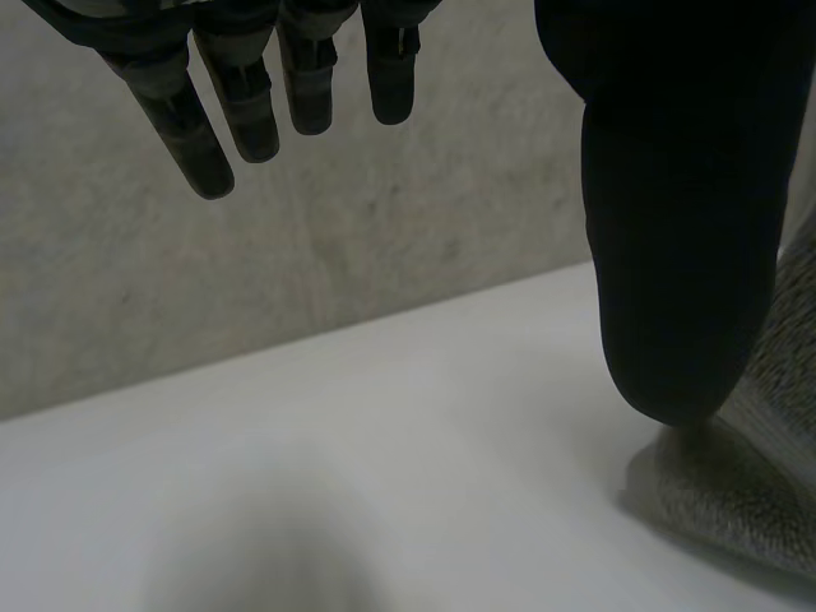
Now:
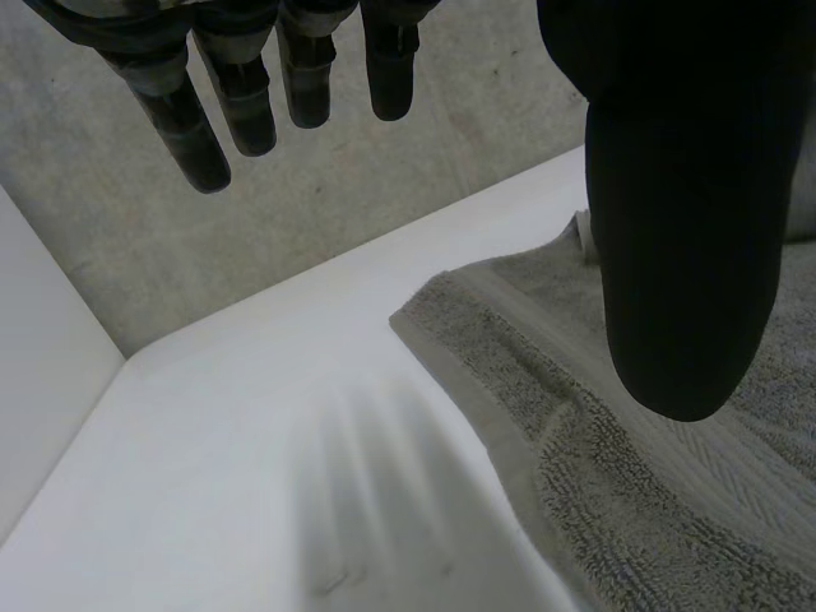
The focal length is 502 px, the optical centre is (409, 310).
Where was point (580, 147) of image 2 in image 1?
[453, 300]
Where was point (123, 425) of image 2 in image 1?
out of view
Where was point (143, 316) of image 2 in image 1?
out of view
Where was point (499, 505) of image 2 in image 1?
out of view
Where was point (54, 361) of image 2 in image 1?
out of view
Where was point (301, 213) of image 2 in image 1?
[95, 324]
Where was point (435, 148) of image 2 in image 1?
[289, 274]
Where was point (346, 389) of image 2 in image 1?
out of view
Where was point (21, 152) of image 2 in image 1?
out of view
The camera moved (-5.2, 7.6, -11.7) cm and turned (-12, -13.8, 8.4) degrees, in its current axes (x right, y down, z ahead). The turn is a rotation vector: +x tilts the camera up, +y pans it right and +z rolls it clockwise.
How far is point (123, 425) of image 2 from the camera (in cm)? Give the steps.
In image 1: out of view, so can't triangulate
Depth by eye ≈ 49.7 cm
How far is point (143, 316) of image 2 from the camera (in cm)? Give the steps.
In image 1: out of view, so can't triangulate
Depth by eye ≈ 71.9 cm
